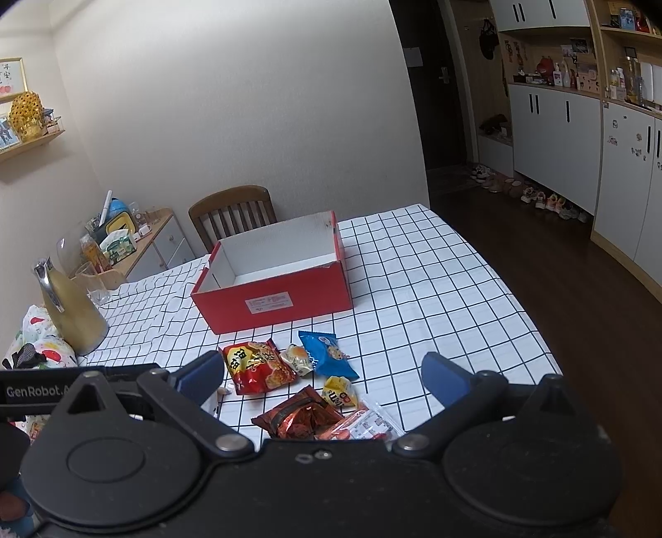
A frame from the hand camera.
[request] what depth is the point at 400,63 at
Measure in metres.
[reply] 1.132
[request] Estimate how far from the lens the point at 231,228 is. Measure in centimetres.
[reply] 151.3
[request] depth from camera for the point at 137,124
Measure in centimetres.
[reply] 113.9
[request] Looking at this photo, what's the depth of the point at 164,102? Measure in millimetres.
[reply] 1109
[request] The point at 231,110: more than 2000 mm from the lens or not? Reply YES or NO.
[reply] NO.
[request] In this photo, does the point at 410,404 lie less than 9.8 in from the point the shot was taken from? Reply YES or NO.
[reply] NO.
